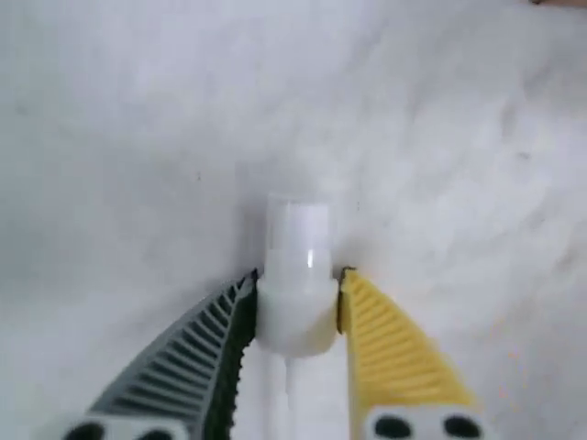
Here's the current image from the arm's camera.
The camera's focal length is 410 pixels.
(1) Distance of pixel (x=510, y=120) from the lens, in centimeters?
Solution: 12.7
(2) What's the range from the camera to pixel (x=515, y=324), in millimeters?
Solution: 139
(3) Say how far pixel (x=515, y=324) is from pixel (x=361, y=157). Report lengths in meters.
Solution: 0.077
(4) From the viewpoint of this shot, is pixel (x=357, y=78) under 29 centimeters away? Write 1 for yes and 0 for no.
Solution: 1
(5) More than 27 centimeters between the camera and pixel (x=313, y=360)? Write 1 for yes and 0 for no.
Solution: 0
